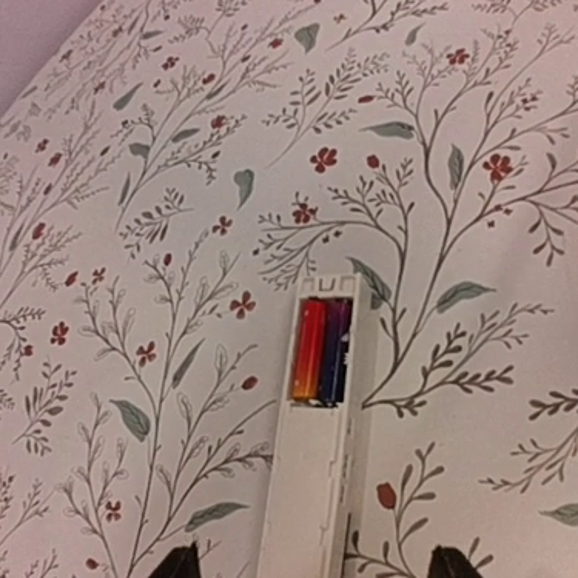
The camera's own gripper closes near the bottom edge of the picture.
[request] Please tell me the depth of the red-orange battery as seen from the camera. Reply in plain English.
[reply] It's about 22.4 centimetres away.
